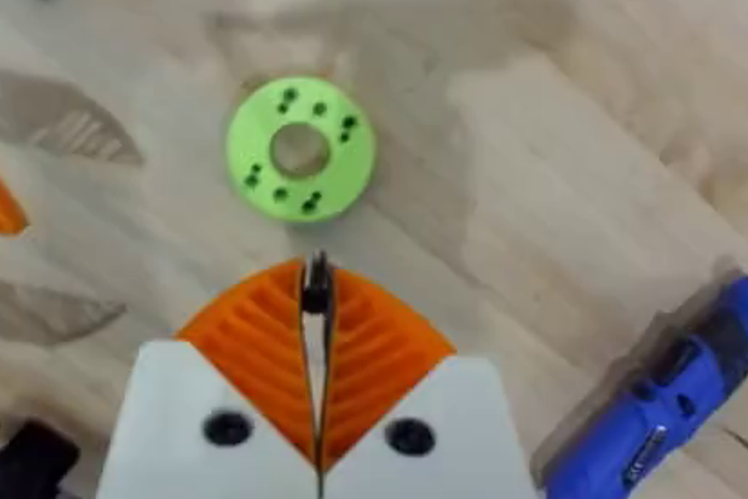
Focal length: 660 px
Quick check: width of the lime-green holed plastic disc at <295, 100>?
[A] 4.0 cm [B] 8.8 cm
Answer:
B
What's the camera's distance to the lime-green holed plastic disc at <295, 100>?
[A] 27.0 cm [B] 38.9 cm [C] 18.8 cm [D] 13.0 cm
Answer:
B
